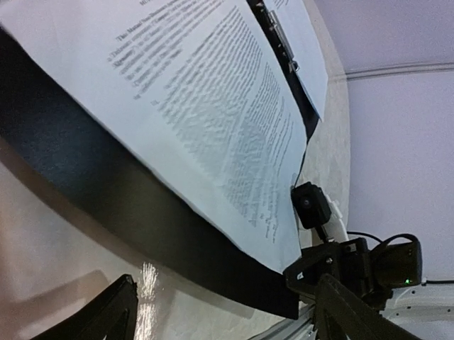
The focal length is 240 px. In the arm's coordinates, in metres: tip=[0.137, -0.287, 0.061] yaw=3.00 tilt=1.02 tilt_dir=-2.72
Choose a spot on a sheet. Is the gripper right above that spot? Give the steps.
Sheet: at (180, 77)
Going straight down, the gripper lands at: (145, 260)
Error right in the picture ≈ 0.022 m
Error up in the picture ≈ 0.112 m
Picture right, in the arm's axes = (cos(yaw), sin(yaw)) = (cos(3.00), sin(3.00)) = (-0.990, 0.141)
Picture up, in the arm's axes = (-sin(yaw), cos(yaw)) = (-0.141, -0.990)
Move = error right · picture right + error up · picture up = 0.022 · (-0.990, 0.141) + 0.112 · (-0.141, -0.990) = (-0.038, -0.108) m
Target = tip + move = (0.137, -0.287) + (-0.038, -0.108) = (0.099, -0.395) m
Length of the move = √((-0.038)² + (-0.108)²) = 0.114 m
Lined up (within 0.02 m)? 0.114 ≥ 0.02, so no
